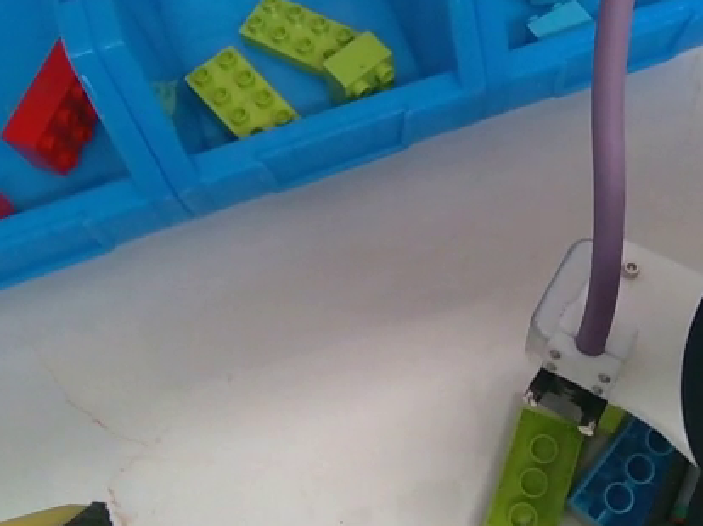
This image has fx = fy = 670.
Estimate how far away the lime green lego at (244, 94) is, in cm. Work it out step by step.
True size ≈ 3.1 cm
Opposite edges: (220, 117), (263, 78)
Apparent size = √((263 - 220)² + (117 - 78)²) = 58 px
Depth = focal length · true size / apparent size = 670 · 3.1 / 58 = 35.8 cm
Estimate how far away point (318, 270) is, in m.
0.344
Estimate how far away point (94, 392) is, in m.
0.324
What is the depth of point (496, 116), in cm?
34.8
